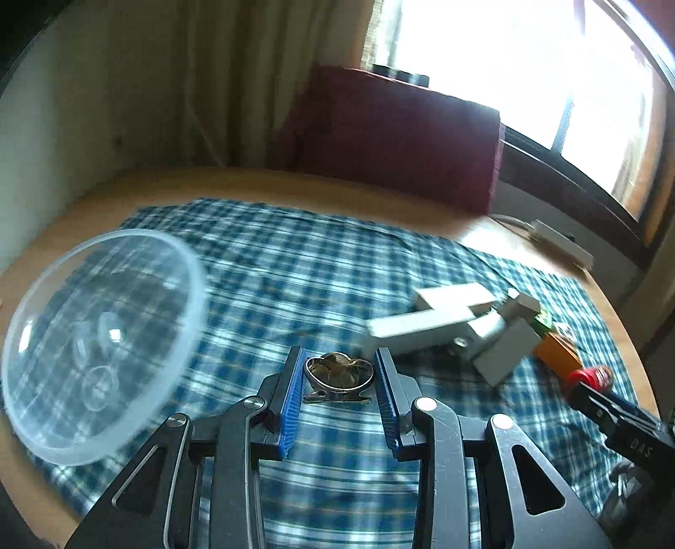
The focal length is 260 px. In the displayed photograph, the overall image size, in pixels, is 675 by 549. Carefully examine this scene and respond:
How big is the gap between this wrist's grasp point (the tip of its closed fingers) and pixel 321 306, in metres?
0.085

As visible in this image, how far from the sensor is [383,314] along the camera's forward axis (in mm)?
215

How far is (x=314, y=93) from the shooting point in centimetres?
44.4

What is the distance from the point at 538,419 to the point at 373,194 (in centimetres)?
40.8

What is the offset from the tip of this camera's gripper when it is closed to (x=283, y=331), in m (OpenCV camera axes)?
(-0.040, 0.000, 0.058)

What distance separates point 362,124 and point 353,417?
1.685ft

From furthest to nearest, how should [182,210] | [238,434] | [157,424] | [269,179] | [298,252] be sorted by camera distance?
[269,179], [182,210], [298,252], [157,424], [238,434]

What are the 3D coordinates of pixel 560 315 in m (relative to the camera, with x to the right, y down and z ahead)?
(0.306, 0.041, 0.257)

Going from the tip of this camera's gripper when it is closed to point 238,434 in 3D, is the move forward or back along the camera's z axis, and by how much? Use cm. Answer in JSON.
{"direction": "back", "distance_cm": 7.0}

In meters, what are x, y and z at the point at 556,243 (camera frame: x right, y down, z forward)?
(0.479, -0.090, 0.411)

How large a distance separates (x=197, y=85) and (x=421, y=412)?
31.14 inches

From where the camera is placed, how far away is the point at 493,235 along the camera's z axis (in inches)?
15.96

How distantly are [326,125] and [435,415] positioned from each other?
555mm

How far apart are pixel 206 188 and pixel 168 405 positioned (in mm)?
347

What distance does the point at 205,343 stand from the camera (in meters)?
0.167

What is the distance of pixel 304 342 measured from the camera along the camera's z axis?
0.185 m

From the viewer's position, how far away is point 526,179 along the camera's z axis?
57.8 cm

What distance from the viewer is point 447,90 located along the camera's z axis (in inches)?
20.73

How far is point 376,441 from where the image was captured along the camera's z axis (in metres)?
0.136

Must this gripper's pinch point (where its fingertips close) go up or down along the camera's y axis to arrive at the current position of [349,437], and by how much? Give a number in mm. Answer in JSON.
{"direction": "down", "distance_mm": 56}

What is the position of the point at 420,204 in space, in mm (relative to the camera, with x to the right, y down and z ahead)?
(152, -147, 439)

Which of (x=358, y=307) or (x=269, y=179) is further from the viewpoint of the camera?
(x=269, y=179)

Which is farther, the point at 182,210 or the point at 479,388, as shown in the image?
the point at 182,210

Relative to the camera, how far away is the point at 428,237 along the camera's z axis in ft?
1.094

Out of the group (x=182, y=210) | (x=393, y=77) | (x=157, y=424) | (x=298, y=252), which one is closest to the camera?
(x=157, y=424)

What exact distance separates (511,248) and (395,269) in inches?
10.89

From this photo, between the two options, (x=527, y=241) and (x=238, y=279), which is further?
(x=527, y=241)
